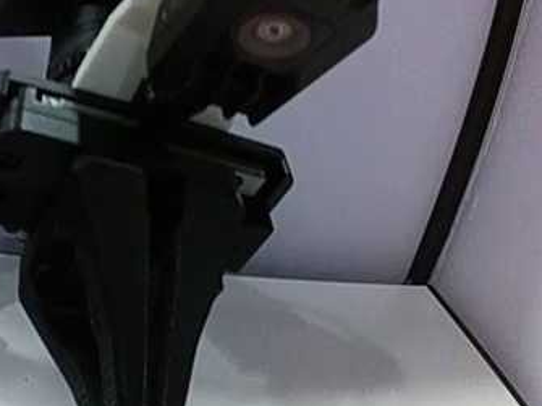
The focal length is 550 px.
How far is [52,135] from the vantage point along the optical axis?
133 millimetres

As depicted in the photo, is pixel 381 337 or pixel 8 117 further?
pixel 381 337

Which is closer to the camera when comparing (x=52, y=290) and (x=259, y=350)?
(x=52, y=290)

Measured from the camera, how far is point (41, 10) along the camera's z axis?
22.5 cm

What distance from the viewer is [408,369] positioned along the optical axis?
67.6cm

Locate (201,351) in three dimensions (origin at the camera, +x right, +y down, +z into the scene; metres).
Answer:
(-0.075, 0.169, 0.610)

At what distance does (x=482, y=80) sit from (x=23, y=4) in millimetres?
753

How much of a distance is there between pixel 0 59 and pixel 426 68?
593 millimetres

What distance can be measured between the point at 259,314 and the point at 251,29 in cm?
62.7

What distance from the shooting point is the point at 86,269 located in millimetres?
133

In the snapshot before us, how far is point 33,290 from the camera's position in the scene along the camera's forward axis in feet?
0.518

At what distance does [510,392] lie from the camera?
0.677 m

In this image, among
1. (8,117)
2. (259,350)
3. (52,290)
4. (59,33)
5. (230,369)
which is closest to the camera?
(8,117)

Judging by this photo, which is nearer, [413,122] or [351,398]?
[351,398]

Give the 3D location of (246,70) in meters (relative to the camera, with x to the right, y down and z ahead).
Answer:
(-0.005, -0.030, 0.124)

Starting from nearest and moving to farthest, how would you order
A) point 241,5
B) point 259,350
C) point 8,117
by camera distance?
point 241,5 → point 8,117 → point 259,350

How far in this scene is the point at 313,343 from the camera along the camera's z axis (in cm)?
68.1

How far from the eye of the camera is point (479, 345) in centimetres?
79.8

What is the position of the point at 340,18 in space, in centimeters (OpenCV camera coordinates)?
(1.5, -3.6, 10.7)

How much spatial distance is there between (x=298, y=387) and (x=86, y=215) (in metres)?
0.514

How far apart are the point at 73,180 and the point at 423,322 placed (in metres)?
0.740

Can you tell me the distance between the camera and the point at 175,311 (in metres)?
0.136

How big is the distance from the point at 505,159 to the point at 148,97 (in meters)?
0.757
